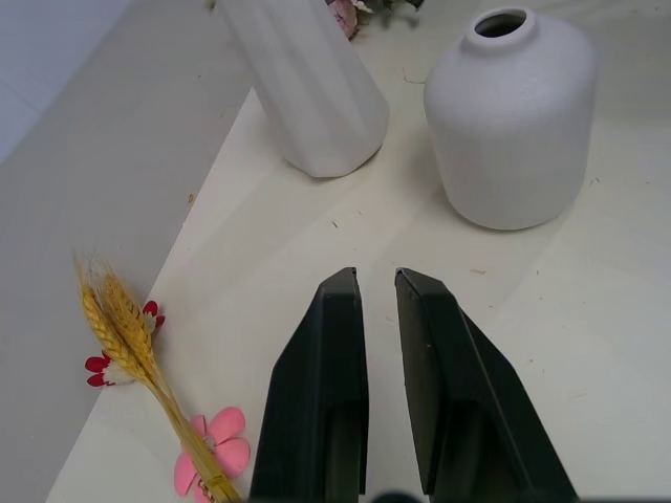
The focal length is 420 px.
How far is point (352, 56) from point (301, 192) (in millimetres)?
100

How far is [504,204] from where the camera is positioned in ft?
0.676

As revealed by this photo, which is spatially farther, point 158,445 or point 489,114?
point 158,445

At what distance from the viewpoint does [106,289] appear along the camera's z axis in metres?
0.274

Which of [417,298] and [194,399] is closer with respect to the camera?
[417,298]

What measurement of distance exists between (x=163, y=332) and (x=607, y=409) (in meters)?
0.259

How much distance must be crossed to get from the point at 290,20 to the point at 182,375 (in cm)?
21.7

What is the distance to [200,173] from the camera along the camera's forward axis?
365 millimetres

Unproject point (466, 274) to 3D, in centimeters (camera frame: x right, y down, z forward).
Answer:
(7.0, 1.1, 22.1)

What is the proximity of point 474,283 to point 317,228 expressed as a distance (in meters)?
0.111

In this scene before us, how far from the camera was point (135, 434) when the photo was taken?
9.80 inches

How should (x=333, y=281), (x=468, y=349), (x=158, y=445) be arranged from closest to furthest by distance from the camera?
(x=468, y=349) → (x=333, y=281) → (x=158, y=445)

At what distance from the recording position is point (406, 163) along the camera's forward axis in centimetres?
27.8

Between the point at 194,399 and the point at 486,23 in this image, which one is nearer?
the point at 486,23

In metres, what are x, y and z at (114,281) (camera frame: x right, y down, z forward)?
(-0.147, 0.018, 0.275)

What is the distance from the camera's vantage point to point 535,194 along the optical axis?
0.200 metres

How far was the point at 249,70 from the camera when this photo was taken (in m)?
0.251

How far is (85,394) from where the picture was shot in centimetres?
28.1

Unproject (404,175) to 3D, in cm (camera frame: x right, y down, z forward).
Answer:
(4.5, -5.2, 27.4)

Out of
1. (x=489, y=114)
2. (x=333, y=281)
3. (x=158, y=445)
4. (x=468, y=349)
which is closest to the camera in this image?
(x=468, y=349)

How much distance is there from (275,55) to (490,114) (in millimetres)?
128

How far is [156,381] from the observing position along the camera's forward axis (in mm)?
249

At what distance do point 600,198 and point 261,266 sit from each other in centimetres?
20.3
